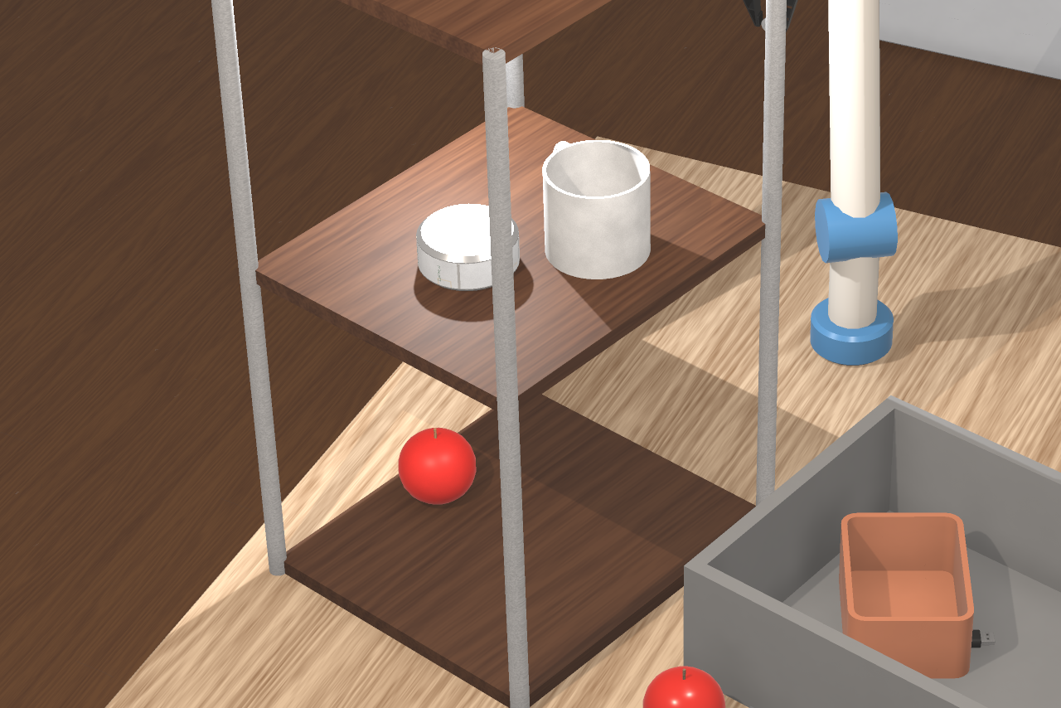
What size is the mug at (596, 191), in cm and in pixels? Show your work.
True span ≈ 11.9 cm
Opposite edges: (595, 140), (598, 278)
Apparent span = √((598 − 595)² + (278 − 140)²) = 138 px
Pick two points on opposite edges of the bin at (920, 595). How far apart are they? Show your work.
True span ≈ 11.2 cm
Opposite edges: (840, 595), (971, 595)
Apparent span = 971 − 840 = 131 px
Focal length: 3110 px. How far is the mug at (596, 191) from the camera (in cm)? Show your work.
Distance = focal length × true span / apparent span = 3110 × 11.9 / 138 = 268.2 cm
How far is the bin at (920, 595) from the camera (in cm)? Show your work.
Distance = focal length × true span / apparent span = 3110 × 11.2 / 131 = 265.9 cm
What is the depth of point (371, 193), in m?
2.68
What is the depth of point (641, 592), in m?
2.74
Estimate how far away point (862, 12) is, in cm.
284.5
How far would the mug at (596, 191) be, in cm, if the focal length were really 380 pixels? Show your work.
Distance = focal length × true span / apparent span = 380 × 11.9 / 138 = 32.8 cm
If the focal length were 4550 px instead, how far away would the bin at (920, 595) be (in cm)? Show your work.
Distance = focal length × true span / apparent span = 4550 × 11.2 / 131 = 389.0 cm
